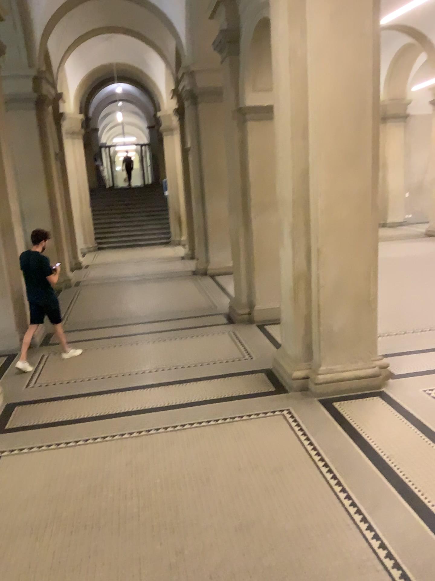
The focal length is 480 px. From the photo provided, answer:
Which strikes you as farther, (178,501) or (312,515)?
(178,501)

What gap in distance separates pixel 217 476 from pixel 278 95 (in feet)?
11.6

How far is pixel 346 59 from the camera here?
4336mm

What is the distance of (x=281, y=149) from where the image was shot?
15.6ft

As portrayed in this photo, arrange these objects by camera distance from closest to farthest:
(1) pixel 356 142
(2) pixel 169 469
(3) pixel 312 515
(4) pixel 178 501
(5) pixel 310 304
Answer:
1. (3) pixel 312 515
2. (4) pixel 178 501
3. (2) pixel 169 469
4. (1) pixel 356 142
5. (5) pixel 310 304

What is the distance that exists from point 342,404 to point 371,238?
1.66 m

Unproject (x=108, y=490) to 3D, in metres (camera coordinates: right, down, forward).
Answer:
(-0.82, 1.51, 3.61)

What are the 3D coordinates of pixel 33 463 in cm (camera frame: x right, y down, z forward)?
(-155, 146, 403)

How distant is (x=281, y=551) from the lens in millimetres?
2910

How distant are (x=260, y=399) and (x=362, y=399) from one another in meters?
1.01

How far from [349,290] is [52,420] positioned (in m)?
3.21

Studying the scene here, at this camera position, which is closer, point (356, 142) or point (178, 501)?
point (178, 501)

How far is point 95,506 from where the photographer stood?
3.44 m

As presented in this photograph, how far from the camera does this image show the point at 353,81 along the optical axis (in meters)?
4.40

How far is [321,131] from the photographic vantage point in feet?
14.7

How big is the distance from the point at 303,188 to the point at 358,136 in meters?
0.69

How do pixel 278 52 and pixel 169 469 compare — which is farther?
pixel 278 52

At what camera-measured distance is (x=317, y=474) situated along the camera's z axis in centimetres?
364

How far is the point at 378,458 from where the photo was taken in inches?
149

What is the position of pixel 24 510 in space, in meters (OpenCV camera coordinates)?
(-1.38, 1.58, 3.43)

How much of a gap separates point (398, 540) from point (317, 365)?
2160 millimetres

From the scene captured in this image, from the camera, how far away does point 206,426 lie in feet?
14.6

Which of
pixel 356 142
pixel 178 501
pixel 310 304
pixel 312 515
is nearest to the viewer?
pixel 312 515
